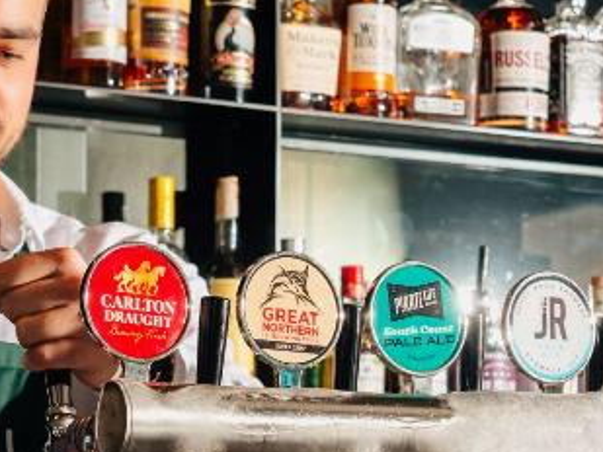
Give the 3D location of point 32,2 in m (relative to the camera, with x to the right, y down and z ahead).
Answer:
(-0.27, -0.23, 2.01)

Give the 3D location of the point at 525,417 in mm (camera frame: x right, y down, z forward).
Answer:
(121, 103, 1075)

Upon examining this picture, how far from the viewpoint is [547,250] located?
3394mm

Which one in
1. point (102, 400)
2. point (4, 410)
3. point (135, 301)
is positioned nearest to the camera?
point (102, 400)

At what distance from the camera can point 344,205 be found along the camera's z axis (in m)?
3.25

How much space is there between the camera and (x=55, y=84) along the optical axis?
2.52 m

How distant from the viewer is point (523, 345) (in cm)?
130

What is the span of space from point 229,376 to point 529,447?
0.94 m

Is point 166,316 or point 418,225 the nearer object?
point 166,316

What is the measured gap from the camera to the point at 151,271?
1.19m

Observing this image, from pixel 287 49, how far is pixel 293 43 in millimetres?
12

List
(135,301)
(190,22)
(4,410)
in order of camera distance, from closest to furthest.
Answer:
(135,301) → (4,410) → (190,22)

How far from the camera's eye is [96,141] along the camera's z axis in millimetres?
2919

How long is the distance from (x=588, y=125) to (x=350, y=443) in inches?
79.9

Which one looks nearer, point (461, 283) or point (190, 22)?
point (190, 22)

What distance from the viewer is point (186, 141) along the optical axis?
9.12 ft

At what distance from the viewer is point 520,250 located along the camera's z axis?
11.1 ft

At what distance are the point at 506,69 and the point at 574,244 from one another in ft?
1.94

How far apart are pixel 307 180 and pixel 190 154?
521mm

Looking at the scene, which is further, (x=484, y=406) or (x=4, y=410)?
(x=4, y=410)

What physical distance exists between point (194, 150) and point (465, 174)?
0.75 meters

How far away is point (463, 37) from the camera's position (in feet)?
9.57

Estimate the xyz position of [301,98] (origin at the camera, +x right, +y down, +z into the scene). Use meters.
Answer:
(0.00, -0.17, 2.72)
